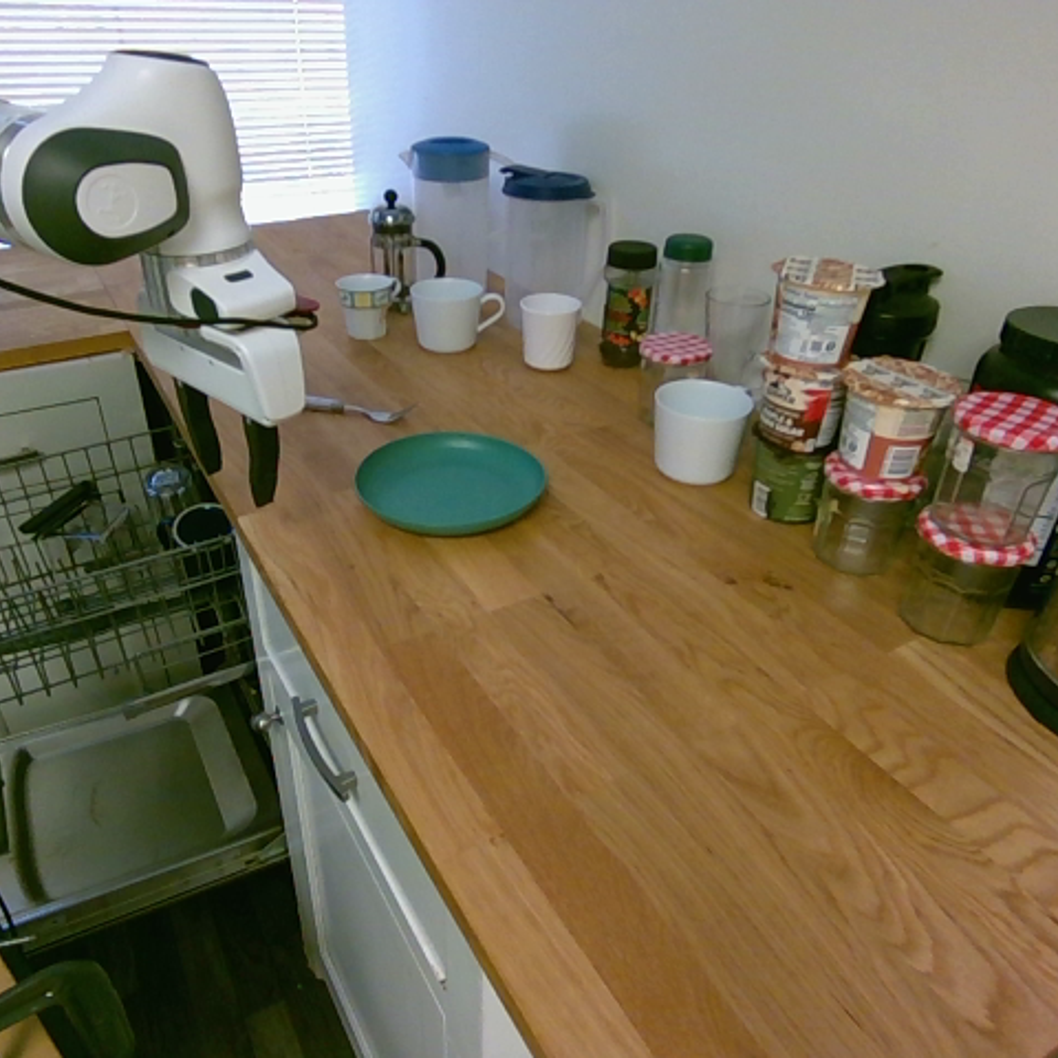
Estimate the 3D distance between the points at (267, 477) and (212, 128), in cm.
27.6
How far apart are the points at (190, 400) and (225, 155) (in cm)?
22.6
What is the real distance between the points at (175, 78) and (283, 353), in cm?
19.5
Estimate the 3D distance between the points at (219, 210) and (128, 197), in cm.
8.3
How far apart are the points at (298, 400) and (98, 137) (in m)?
0.222
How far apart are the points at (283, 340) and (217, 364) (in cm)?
7.2
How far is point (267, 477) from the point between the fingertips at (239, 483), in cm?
5.9
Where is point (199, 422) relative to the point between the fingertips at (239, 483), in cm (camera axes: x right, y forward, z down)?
-3.4, -0.9, -5.6
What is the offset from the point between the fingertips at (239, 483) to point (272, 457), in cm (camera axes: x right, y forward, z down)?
4.3, -5.4, -2.0
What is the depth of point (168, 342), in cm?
73.2
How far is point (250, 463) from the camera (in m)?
0.728
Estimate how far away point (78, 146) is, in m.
0.531
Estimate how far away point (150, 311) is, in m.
0.733
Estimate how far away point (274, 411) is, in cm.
65.8
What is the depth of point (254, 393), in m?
0.658
